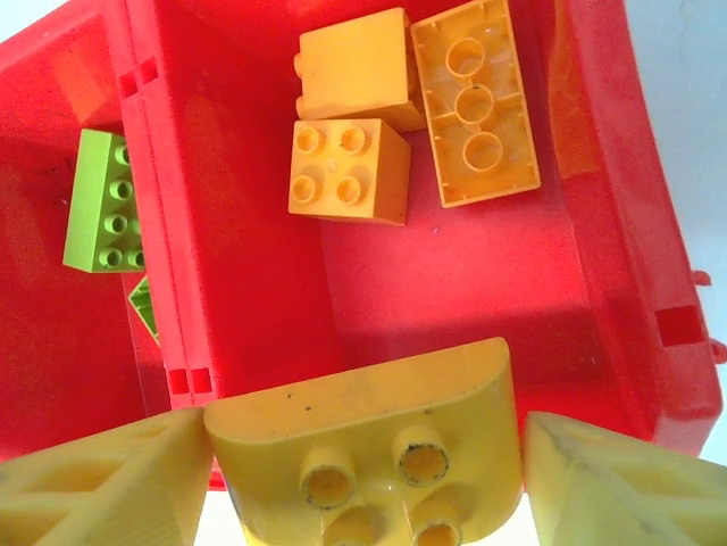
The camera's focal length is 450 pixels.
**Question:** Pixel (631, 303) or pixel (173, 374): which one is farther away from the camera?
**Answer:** pixel (173, 374)

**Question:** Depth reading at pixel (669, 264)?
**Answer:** 84 millimetres

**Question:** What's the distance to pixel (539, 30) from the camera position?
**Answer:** 137 millimetres

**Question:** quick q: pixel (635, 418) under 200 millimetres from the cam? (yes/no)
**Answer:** yes

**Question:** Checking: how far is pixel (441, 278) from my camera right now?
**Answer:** 174 millimetres

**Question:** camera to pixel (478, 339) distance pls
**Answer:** 170 millimetres

